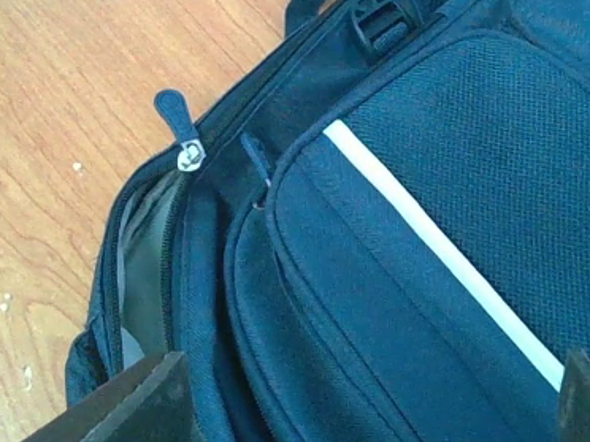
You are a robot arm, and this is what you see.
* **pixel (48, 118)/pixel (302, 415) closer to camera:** pixel (302, 415)
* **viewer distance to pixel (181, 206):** 0.272 metres
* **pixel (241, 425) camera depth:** 0.232 metres
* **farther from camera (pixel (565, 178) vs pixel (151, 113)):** pixel (151, 113)
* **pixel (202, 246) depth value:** 0.266 metres
